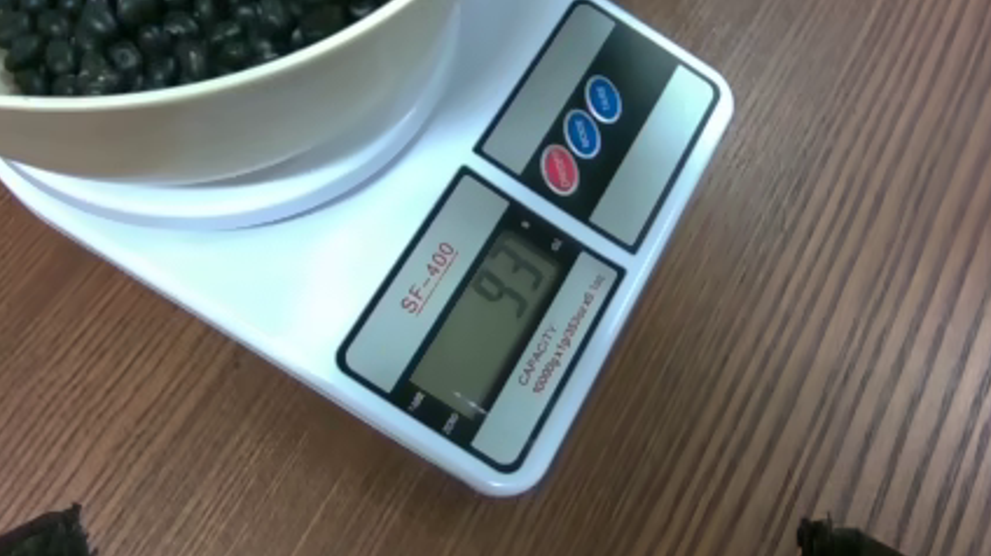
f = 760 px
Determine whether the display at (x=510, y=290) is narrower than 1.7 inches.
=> yes
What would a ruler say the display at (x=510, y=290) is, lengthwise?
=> about 2.0 inches
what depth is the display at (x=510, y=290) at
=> about 8.3 inches
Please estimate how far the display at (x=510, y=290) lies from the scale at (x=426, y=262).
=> about 1.0 inches
